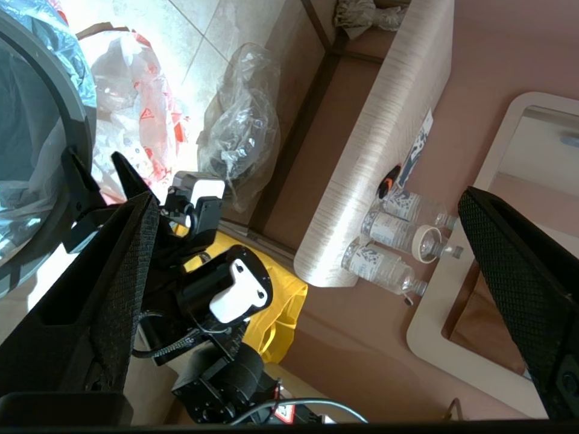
From the camera's point of view, which is nearer: the spot at pixel [506, 264] or the spot at pixel [397, 308]?
(A) the spot at pixel [397, 308]
(B) the spot at pixel [506, 264]
-> (B)
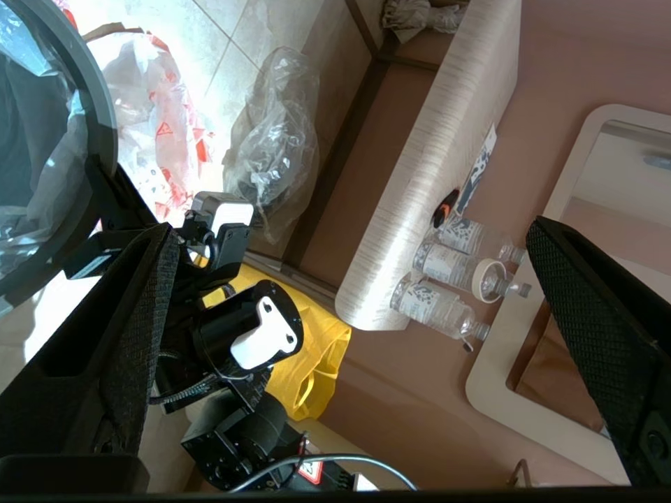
From the camera's point of view, which is nearer: the spot at pixel [353, 128] or the spot at pixel [574, 419]?
(A) the spot at pixel [353, 128]
(B) the spot at pixel [574, 419]
-> (B)
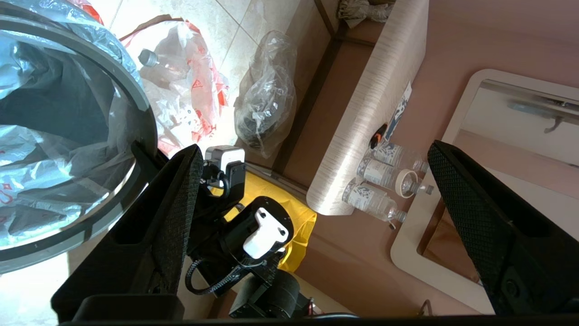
From the camera's point of view, which is nearer: the spot at pixel [409, 67] or the spot at pixel [310, 197]?
(A) the spot at pixel [409, 67]
(B) the spot at pixel [310, 197]
-> (B)
